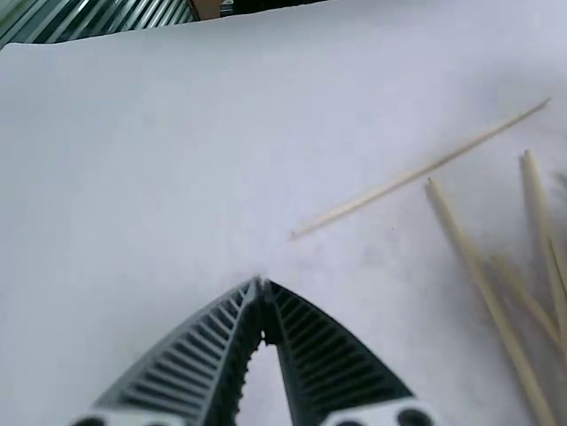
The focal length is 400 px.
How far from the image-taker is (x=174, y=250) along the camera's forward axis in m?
0.250

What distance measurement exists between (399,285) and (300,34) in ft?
0.847

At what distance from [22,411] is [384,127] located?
0.882 ft

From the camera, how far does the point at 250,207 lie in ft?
0.844

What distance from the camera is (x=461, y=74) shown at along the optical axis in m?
0.288

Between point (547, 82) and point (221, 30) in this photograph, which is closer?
point (547, 82)

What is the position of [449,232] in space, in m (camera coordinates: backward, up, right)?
(-0.217, -0.010, 0.089)

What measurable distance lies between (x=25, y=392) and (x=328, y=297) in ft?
0.561

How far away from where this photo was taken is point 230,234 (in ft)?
0.812

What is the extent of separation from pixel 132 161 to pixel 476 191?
0.241m

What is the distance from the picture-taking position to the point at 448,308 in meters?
0.193

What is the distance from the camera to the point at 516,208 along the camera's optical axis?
21.7 centimetres

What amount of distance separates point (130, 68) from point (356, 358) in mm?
384

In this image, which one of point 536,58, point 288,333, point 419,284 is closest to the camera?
point 288,333

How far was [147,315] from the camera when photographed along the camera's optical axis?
227 mm

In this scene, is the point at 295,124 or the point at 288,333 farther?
the point at 295,124

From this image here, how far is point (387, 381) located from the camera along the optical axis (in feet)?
0.283

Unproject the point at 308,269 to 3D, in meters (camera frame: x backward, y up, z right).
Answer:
(-0.222, -0.031, 0.014)

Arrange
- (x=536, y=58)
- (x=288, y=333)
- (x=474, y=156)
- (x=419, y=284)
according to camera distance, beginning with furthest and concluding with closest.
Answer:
(x=536, y=58) > (x=474, y=156) > (x=419, y=284) > (x=288, y=333)

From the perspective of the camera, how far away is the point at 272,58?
1.151 feet

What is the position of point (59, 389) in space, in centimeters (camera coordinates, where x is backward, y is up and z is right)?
(-21.3, -9.3, -11.8)

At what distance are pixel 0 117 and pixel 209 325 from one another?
1.318 ft

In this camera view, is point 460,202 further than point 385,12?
No
